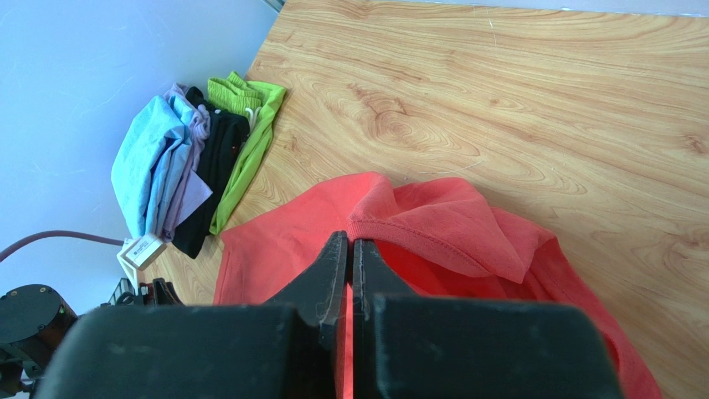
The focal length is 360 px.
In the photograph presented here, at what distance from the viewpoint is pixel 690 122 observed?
236 millimetres

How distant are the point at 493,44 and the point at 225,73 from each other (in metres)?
0.598

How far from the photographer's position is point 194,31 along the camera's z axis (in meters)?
0.707

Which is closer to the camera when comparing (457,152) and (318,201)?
(457,152)

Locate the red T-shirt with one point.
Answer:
[433,224]

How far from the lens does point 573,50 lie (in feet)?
0.997

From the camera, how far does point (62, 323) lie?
34.3 cm

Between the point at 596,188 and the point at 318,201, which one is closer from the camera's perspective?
the point at 596,188

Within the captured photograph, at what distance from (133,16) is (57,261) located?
0.525 m

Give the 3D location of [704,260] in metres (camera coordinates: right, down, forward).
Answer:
(0.213, 0.038, 0.212)

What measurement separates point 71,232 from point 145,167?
1.196 ft

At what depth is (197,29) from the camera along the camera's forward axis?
70.9cm

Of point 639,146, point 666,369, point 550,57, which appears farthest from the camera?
point 550,57

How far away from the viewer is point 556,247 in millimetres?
256

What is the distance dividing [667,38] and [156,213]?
62.1 centimetres

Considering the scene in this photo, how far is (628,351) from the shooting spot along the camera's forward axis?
21.3 centimetres

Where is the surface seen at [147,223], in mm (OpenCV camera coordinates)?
(-312, 39, 546)

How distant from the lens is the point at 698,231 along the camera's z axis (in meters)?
0.218
